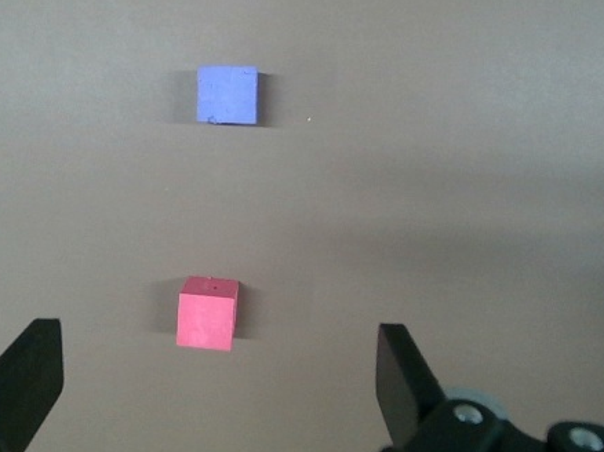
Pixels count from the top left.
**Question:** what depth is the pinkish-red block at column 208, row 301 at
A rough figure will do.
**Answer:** Around 22 inches.

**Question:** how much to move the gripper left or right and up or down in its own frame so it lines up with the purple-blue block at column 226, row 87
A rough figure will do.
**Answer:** Left: 1 inch, up: 4 inches.

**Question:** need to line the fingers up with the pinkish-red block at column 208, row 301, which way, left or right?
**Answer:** Left.

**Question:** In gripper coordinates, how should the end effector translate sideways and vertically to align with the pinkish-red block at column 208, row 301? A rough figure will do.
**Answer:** Left: 2 inches, down: 5 inches.

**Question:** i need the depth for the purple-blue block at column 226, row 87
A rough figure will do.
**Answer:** Around 22 inches.

